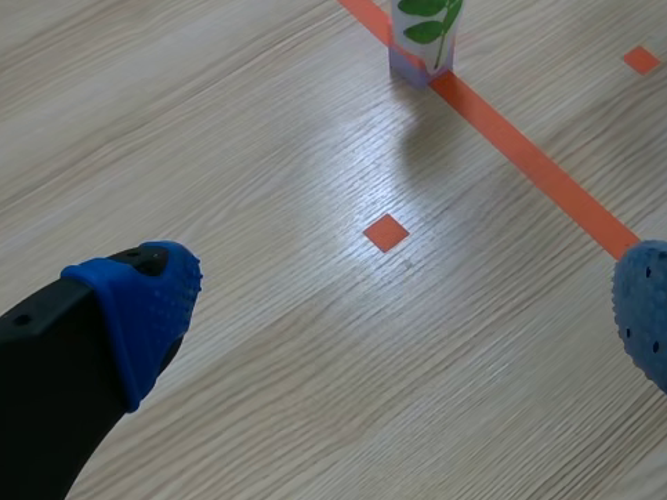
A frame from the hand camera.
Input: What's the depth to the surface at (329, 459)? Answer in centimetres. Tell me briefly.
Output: The surface at (329, 459) has a depth from the camera of 27.3 centimetres.
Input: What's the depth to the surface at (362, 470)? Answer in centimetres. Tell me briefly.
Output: The surface at (362, 470) has a depth from the camera of 26.9 centimetres.
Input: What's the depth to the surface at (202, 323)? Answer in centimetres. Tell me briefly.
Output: The surface at (202, 323) has a depth from the camera of 31.2 centimetres.
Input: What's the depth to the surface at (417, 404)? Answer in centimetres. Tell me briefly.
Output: The surface at (417, 404) has a depth from the camera of 27.8 centimetres.
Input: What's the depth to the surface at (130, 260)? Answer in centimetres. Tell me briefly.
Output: The surface at (130, 260) has a depth from the camera of 9.2 centimetres.
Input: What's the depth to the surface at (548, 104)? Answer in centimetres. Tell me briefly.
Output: The surface at (548, 104) has a depth from the camera of 34.6 centimetres.
